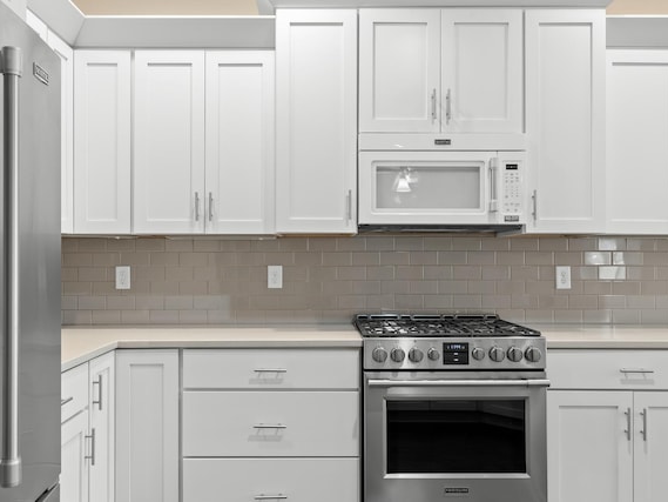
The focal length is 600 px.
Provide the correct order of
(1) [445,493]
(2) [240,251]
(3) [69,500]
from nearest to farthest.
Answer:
(3) [69,500] < (1) [445,493] < (2) [240,251]

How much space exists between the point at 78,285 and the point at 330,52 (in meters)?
1.78

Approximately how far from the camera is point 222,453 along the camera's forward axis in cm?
253

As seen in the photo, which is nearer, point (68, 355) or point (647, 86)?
point (68, 355)

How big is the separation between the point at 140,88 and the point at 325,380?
1.62 meters

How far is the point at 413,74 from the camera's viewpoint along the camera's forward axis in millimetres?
2759

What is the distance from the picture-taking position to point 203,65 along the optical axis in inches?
112

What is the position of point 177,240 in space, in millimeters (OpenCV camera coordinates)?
(-829, -56, 3151)

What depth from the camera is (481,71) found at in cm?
276

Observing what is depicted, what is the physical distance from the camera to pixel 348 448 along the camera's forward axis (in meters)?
2.53

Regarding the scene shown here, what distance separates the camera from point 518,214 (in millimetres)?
2751

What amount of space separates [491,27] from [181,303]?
2.06 metres

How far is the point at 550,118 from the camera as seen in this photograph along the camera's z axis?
2.78 m

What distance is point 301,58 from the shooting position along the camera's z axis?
2.76m

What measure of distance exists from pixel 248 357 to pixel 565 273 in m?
1.76

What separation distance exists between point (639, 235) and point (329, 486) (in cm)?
195

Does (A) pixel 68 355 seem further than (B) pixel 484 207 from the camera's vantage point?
No

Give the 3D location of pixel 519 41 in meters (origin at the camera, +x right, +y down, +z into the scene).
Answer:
(0.86, -0.97, 2.77)

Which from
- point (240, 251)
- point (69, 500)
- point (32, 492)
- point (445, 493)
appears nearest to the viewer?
point (32, 492)

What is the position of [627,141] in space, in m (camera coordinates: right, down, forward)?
(1.41, -0.52, 2.89)

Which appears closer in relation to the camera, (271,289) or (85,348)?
(85,348)

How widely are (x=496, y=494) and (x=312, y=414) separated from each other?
835mm

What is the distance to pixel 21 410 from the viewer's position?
1151mm
